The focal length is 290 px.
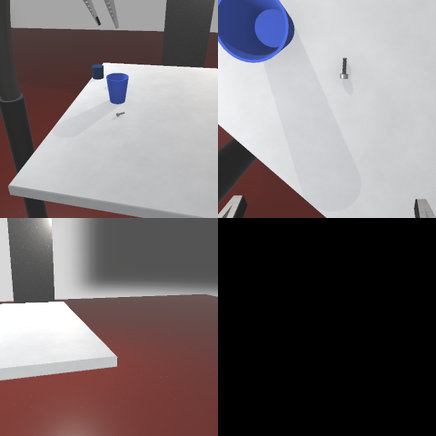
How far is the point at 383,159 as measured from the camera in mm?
436

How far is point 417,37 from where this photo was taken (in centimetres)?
39.4

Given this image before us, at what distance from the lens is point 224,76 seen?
43.0 centimetres

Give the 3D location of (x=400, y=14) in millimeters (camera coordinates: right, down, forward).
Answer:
(99, -126, 390)

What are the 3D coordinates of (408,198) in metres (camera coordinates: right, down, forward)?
(0.127, 0.141, 0.447)

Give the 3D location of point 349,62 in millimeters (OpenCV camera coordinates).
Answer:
(32, -64, 410)

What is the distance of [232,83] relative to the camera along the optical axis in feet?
1.414

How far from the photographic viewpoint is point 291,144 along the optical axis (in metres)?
0.443

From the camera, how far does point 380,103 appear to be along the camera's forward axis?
418mm

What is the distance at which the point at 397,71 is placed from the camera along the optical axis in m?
0.406

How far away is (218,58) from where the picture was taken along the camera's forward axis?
42.5 cm

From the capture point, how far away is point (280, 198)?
3.879ft
